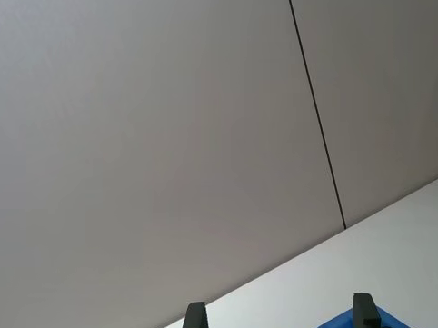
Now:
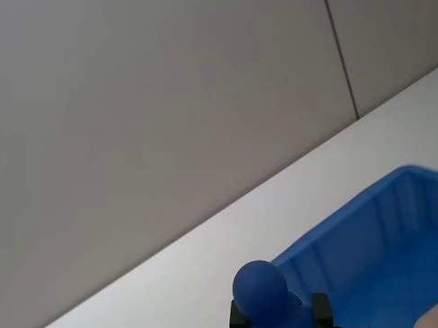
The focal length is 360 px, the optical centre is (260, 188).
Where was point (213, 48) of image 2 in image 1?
[210, 158]
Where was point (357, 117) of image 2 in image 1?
[344, 227]
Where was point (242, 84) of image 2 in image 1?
[234, 191]
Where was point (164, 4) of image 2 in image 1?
[171, 120]
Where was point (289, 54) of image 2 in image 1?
[281, 167]
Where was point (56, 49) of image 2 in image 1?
[68, 152]
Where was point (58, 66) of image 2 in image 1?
[67, 167]
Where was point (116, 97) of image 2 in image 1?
[114, 196]
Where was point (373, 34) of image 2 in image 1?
[364, 152]
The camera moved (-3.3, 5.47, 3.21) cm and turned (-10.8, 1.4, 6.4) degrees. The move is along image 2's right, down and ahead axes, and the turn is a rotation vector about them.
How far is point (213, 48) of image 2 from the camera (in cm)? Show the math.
Same point in image 1: (210, 158)
Lens distortion: small
Without the rotation = (210, 158) rotated by (10.8, -1.4, -6.4) degrees = (192, 94)
Disparity in y = 94 - 48 = 46 px
Pixels from centre = 94 - 188 = -94 px
Depth = (focal length * move down - pixels from centre * move ahead) / disparity = (360 * 5.47 - (-94) * 3.21) / 46 = (1969.2 - (-301.74)) / 46 = 2270.94 / 46 = 49.4 cm
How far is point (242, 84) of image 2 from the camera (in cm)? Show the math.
Same point in image 1: (234, 191)
Lens distortion: small
Without the rotation = (234, 191) rotated by (10.8, -1.4, -6.4) degrees = (221, 126)
Disparity in y = 126 - 84 = 42 px
Pixels from centre = 126 - 188 = -62 px
Depth = (focal length * move down - pixels from centre * move ahead) / disparity = (360 * 5.47 - (-62) * 3.21) / 42 = (1969.2 - (-199.02)) / 42 = 2168.22 / 42 = 51.6 cm
